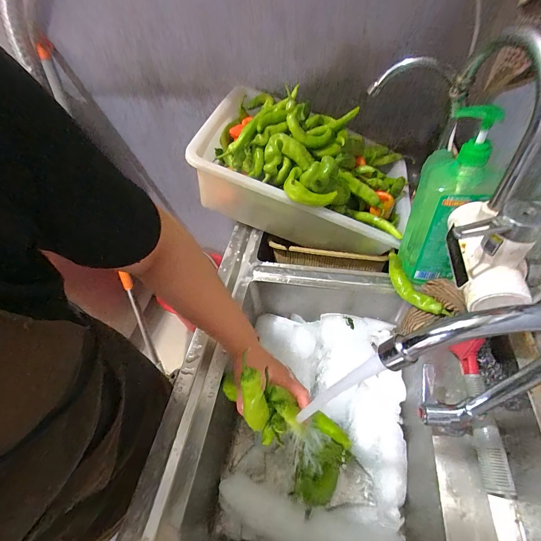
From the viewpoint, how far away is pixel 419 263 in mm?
515

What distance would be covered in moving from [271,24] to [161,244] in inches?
32.94

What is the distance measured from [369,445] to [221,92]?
0.989m

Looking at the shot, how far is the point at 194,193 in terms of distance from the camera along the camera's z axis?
3.900ft

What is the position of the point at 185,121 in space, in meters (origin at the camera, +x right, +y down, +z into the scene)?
(-0.281, -0.494, 0.989)

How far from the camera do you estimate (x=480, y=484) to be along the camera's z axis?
14.38 inches

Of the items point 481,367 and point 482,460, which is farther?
point 481,367

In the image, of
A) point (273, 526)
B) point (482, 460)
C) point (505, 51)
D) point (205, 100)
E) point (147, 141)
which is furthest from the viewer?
point (147, 141)

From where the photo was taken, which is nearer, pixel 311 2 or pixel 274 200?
pixel 274 200

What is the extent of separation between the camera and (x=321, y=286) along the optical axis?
56.9 cm

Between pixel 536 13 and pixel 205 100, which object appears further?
pixel 205 100

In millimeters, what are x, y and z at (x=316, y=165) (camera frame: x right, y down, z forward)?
(81, -186, 526)

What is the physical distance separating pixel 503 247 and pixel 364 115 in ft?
1.931

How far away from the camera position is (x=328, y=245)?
65.1 centimetres

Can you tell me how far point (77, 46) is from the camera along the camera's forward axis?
2.996ft

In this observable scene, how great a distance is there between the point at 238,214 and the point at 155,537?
536 mm

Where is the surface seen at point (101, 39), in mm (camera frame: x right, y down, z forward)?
(-513, -701, 902)

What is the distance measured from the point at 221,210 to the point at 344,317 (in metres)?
0.354

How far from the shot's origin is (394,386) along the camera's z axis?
54.8cm

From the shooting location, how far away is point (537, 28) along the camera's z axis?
0.280 metres

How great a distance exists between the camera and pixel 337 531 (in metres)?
0.452

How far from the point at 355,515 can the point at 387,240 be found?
18.33 inches

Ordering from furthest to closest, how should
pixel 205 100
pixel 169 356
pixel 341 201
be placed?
pixel 169 356 → pixel 205 100 → pixel 341 201
